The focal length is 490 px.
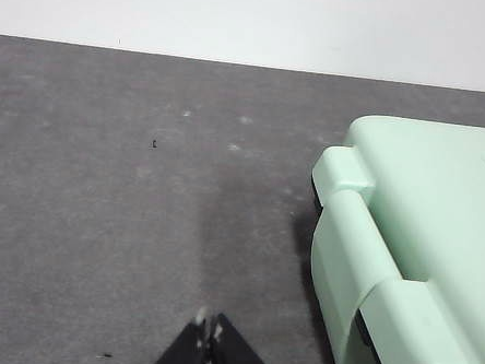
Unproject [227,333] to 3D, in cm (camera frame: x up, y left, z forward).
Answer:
(-3.3, 0.3, 10.6)

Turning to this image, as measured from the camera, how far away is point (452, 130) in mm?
345

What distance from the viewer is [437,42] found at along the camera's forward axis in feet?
2.299

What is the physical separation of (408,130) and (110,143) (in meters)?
0.248

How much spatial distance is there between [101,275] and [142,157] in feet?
0.510

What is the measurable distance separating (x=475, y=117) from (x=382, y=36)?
0.160 meters

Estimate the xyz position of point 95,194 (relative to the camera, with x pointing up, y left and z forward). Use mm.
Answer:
(-9, 109, 364)

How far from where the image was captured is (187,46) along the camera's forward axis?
0.680 m

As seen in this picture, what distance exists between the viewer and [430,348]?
0.181 m

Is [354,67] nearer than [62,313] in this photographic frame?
No

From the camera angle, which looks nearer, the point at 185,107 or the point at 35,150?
the point at 35,150

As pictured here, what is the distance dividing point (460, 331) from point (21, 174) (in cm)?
31.4

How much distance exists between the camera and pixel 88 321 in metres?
0.257

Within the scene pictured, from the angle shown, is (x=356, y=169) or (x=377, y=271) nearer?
(x=377, y=271)

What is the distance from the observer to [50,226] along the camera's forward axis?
32.1 cm

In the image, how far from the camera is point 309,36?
0.686 metres

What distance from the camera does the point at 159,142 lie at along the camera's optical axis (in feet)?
1.497
